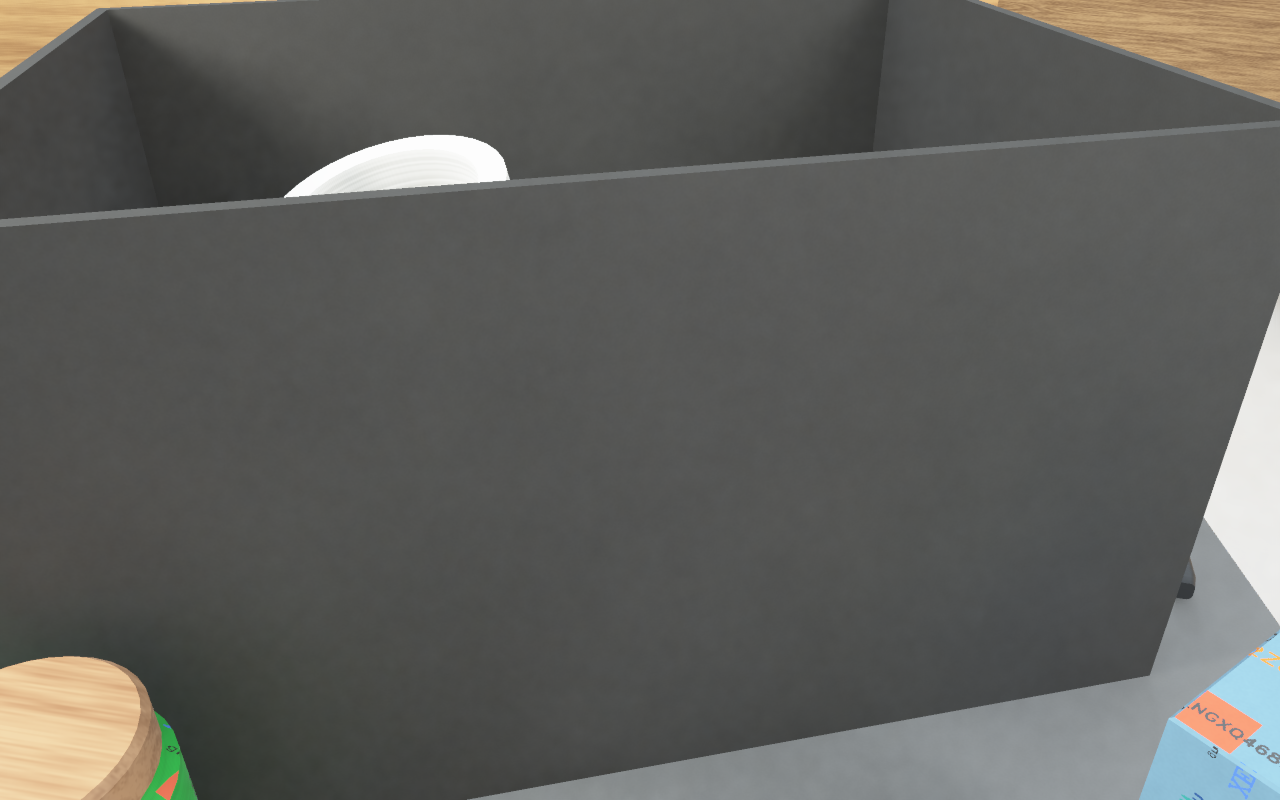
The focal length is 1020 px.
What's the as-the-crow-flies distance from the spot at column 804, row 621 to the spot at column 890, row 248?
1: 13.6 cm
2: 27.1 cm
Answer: 1: 13.6 cm
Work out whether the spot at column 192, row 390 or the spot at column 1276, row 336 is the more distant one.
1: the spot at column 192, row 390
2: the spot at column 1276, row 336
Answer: 2: the spot at column 1276, row 336
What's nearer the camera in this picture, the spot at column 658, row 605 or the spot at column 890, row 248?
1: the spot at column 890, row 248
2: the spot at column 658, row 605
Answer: 1: the spot at column 890, row 248
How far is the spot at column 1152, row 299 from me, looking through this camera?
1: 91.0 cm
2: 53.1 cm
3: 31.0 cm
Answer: 3: 31.0 cm
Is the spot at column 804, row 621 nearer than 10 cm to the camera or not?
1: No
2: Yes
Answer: 1: No
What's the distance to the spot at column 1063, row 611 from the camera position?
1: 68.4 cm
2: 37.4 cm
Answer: 2: 37.4 cm
